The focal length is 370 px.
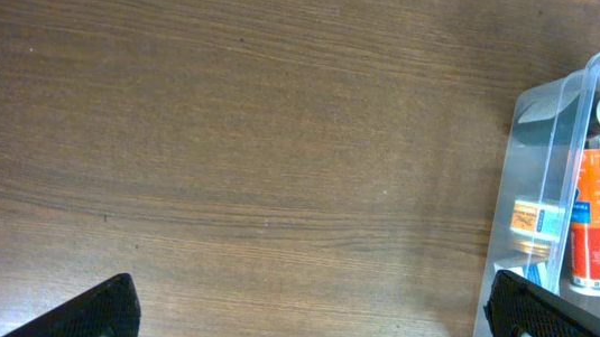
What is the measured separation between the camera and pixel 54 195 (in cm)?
33.7

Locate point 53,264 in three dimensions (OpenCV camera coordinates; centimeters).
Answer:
(-22.3, 8.7, 33.9)

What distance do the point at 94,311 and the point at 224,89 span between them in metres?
0.282

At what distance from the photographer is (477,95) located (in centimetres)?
34.9

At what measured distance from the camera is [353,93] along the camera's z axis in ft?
1.130

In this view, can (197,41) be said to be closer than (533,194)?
No

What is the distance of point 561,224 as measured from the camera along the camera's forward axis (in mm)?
262

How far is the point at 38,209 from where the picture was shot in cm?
33.7

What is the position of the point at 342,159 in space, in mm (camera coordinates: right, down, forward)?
(41, -9, 346)

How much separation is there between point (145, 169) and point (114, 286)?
271 millimetres

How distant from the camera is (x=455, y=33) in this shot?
346 millimetres

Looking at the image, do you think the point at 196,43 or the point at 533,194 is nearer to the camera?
the point at 533,194

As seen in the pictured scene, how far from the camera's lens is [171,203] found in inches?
13.44

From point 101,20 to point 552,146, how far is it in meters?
0.403

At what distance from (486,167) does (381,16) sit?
0.180 meters

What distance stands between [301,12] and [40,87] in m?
0.245

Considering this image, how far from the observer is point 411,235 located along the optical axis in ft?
1.152

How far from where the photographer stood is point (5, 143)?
33.4 centimetres

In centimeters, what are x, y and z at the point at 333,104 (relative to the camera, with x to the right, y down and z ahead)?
(3.2, -6.1, 34.4)

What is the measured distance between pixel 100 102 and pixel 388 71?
268mm
